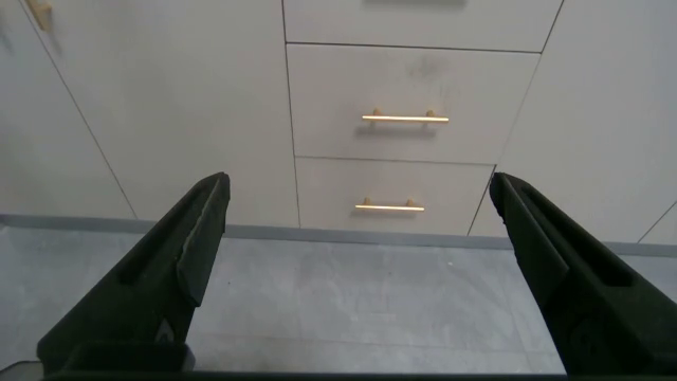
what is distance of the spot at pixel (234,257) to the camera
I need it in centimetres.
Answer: 91.3
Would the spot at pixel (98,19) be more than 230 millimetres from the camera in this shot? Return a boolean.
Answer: True
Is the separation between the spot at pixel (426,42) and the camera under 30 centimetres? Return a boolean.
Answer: False
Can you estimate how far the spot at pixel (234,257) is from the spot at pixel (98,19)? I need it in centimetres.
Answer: 59.0
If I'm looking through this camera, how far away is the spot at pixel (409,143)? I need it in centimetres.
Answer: 66.6
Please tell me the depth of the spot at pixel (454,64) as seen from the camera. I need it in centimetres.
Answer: 55.8
